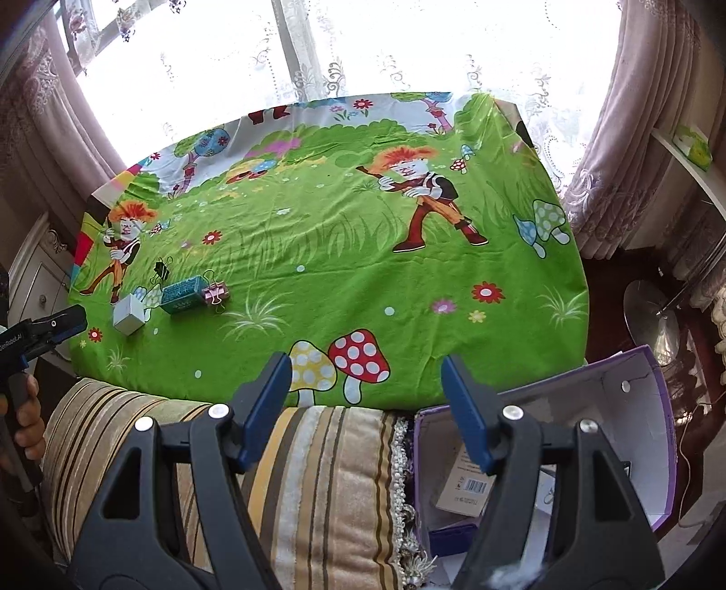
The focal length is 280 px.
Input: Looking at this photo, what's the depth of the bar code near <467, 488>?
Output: 212mm
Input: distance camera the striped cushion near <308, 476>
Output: 148mm
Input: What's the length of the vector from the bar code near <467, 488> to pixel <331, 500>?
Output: 161mm
